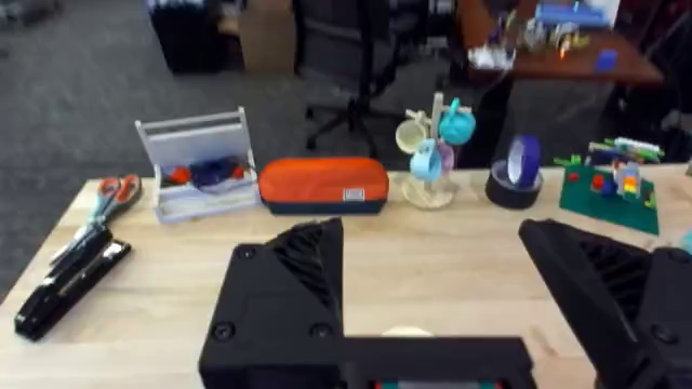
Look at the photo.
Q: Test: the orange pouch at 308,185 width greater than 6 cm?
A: Yep.
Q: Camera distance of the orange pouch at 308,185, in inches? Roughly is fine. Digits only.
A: 27
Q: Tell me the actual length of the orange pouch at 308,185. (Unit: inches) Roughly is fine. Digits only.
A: 9
